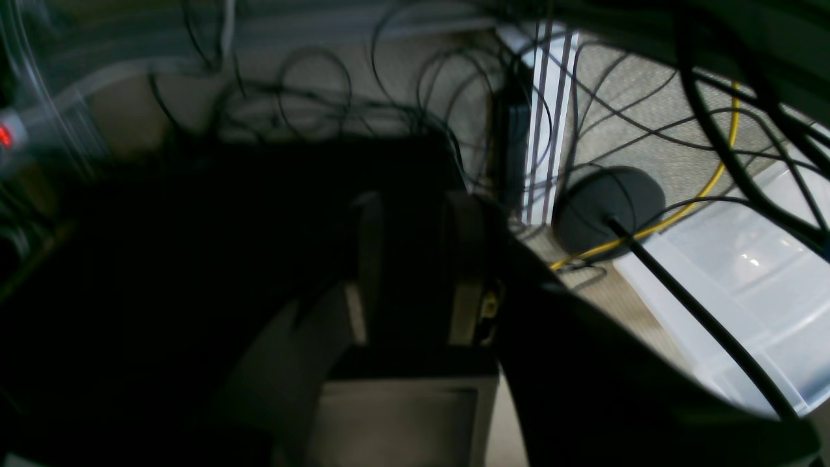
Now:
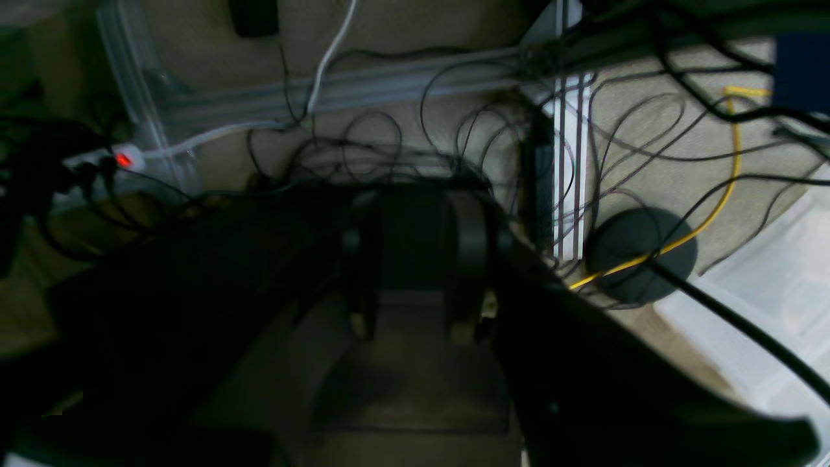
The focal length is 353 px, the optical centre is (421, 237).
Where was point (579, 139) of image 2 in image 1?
[560, 96]
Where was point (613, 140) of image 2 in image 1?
[597, 94]
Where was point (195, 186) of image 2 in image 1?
[93, 142]
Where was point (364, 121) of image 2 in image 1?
[302, 61]
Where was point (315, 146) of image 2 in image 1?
[242, 93]
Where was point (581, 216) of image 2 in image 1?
[553, 180]
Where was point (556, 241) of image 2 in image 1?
[525, 207]
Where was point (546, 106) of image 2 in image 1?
[525, 56]
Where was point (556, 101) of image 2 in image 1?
[538, 50]
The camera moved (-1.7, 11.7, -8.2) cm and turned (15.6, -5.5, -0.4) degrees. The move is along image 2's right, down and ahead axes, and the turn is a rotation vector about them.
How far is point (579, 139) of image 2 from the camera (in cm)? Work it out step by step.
In image 1: (560, 96)
Lens distortion: small
With the camera's turn undone = (560, 96) rotated by (-15.6, 5.5, 0.4) degrees = (590, 196)
Disparity in y = 196 - 139 = 57 px
Pixels from centre = 196 - 237 = -41 px
Depth = (focal length * move down - pixels from centre * move ahead) / disparity = (353 * 11.7 - (-41) * (-8.2)) / 57 = (4130.1 - 336.2) / 57 = 3793.9 / 57 = 66.6 cm
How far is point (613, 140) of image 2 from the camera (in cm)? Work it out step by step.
In image 1: (597, 94)
Lens distortion: small
With the camera's turn undone = (597, 94) rotated by (-15.6, 5.5, 0.4) degrees = (628, 194)
Disparity in y = 194 - 140 = 54 px
Pixels from centre = 194 - 237 = -43 px
Depth = (focal length * move down - pixels from centre * move ahead) / disparity = (353 * 11.7 - (-43) * (-8.2)) / 54 = (4130.1 - 352.6) / 54 = 3777.5 / 54 = 70.0 cm
